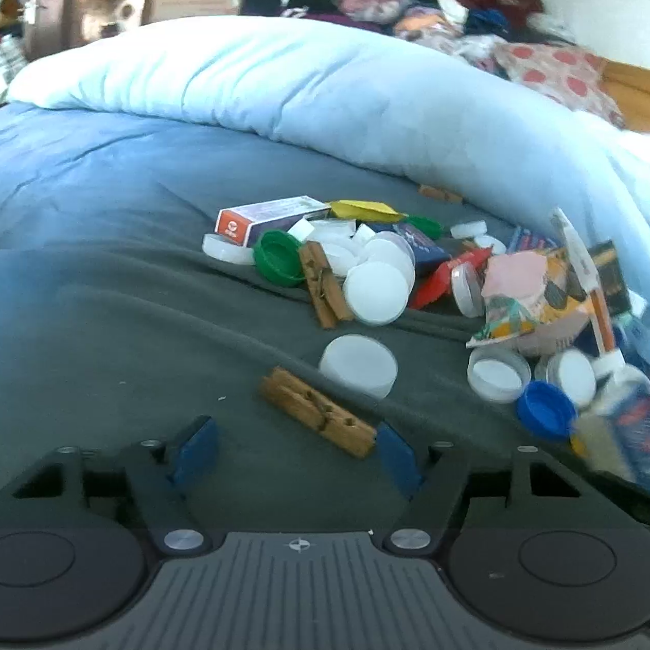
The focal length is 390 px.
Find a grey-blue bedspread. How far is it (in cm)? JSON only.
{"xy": [59, 290], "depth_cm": 19.9}
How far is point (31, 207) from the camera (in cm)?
28.3
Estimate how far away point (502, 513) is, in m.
0.06
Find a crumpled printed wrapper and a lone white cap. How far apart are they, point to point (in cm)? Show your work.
Crumpled printed wrapper: at (533, 295), depth ≈ 19.6 cm
Lone white cap: at (359, 365), depth ≈ 18.9 cm
Offset in the image plane ≈ 11.4 cm
Depth offset = 19.6 − 18.9 = 0.7 cm
Straight-line distance = √(offset in the image plane² + depth offset²) = √(11.4² + 0.7²) = 11.4 cm
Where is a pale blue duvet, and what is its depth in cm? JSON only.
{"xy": [291, 84], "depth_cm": 46.5}
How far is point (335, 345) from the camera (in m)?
0.20
